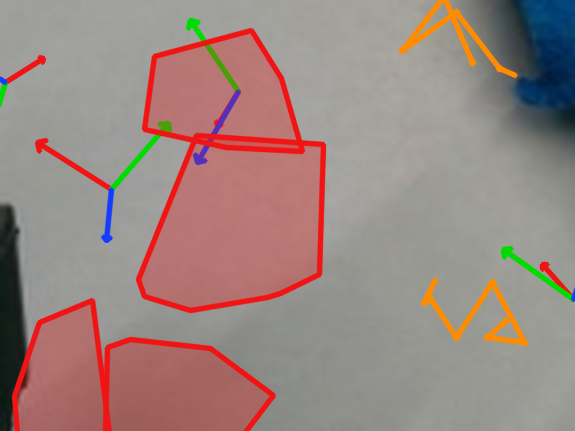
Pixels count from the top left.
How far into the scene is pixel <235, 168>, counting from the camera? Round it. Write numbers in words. six inches
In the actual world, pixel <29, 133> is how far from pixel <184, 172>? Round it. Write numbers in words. one inch
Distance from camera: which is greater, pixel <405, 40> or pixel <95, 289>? pixel <405, 40>
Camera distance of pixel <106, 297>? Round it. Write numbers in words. five inches
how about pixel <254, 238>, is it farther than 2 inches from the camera yes
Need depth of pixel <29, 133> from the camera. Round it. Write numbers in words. six inches
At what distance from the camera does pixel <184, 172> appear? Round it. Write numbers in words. six inches
